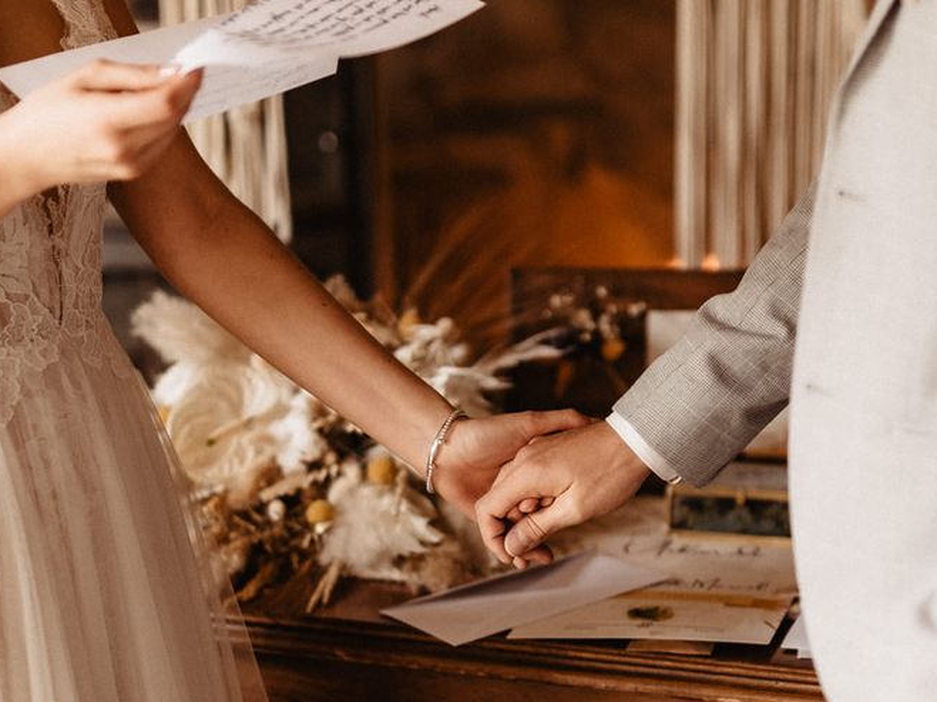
To pick up the dried flower arrangement at 312,453, how wide is it across, in cm? A rough figure will do. Tell me briefly.

About 32 centimeters across.

longest dimension the white envelope at 520,597
I need it in cm. A rough figure will do. Tell me briefly.

I'd say 22 centimeters.

If I drew a straight line from the gold bracelet at 439,446 to the handwritten vow paper at 278,32, how long would it be, in cm? A rough figure will do. Tell me briefly.

Roughly 50 centimeters in a straight line.

What distance separates the white dress shirt cuff at 642,449 from the white envelope at 520,597, in cm? A rough figure will do. Tell me briefly.

About 22 centimeters.

